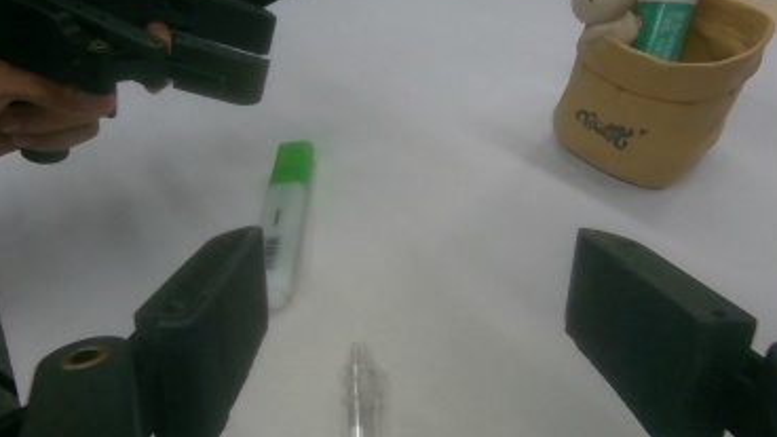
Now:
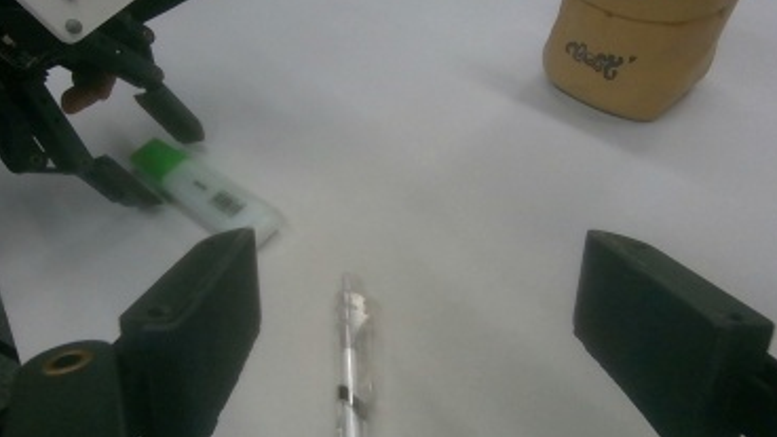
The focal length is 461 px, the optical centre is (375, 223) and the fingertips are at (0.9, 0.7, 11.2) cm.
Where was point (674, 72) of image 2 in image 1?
[683, 146]
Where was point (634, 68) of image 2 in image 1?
[644, 140]
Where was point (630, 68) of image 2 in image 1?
[640, 140]
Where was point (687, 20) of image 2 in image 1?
[696, 100]
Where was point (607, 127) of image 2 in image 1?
[616, 193]
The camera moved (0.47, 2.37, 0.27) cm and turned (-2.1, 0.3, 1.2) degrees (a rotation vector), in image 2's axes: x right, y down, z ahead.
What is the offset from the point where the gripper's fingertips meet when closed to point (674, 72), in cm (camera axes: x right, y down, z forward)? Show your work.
Same point in image 1: (683, 146)
Lens distortion: small
Without the rotation = (683, 146) rotated by (2.1, -0.3, -1.2) degrees = (680, 122)
Parallax in y = 122 - 72 = 50 px
Pixels from centre = 122 - 223 = -101 px
Depth = (focal length × move down - pixels from centre × move ahead) / parallax = (461 × 2.37 - (-101) × 0.27) / 50 = (1092.57 - (-27.27)) / 50 = 1119.84 / 50 = 22.4 cm
Right of the camera ≈ 14.7 cm
Down from the camera ≈ -7.4 cm
From the fingertips = (right, down, depth) - fingertips = (14.7, -7.4, 22.4) - (0.9, 0.7, 11.2) = (13.8, -8.1, 11.2) cm
Would the fingertips close on that exact spot? no
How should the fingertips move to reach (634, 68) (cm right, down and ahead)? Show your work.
Same point in image 1: (644, 140)
Lens distortion: small
Without the rotation = (644, 140) rotated by (2.1, -0.3, -1.2) degrees = (641, 117)
Parallax in y = 117 - 68 = 49 px
Pixels from centre = 117 - 223 = -106 px
Depth = (focal length × move down - pixels from centre × move ahead) / parallax = (461 × 2.37 - (-106) × 0.27) / 49 = (1092.57 - (-28.62)) / 49 = 1121.19 / 49 = 22.9 cm
Right of the camera ≈ 13.0 cm
Down from the camera ≈ -7.8 cm
From the fingertips = (right, down, depth) - fingertips = (13.0, -7.8, 22.9) - (0.9, 0.7, 11.2) = (12.1, -8.5, 11.7) cm
Would the fingertips close on that exact spot? no
